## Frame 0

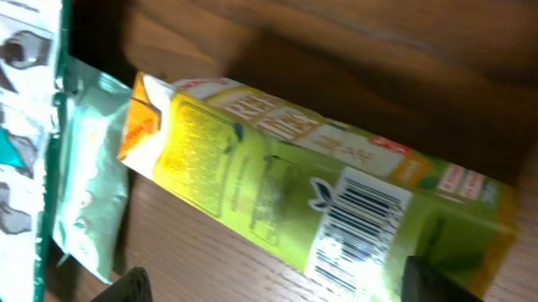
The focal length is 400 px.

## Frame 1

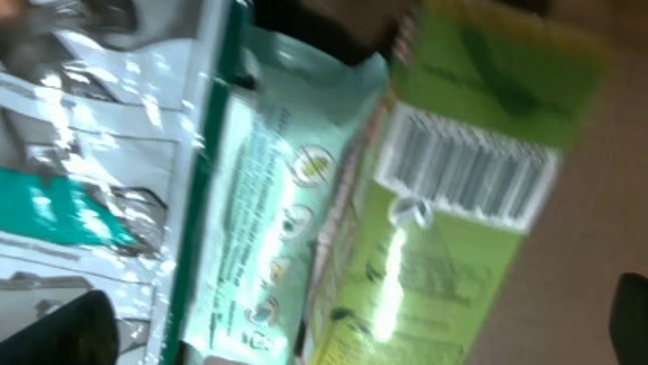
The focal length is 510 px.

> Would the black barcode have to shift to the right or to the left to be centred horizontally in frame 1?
left
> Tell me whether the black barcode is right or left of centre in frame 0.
right
